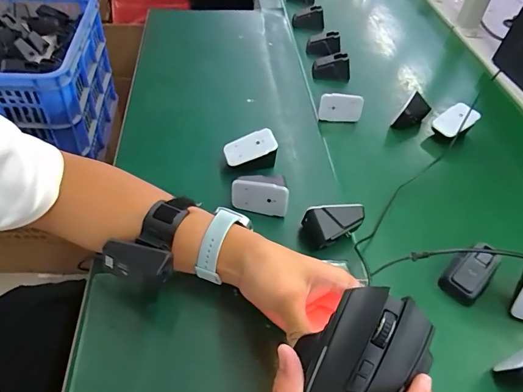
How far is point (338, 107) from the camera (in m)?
0.62
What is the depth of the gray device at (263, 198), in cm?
48.1
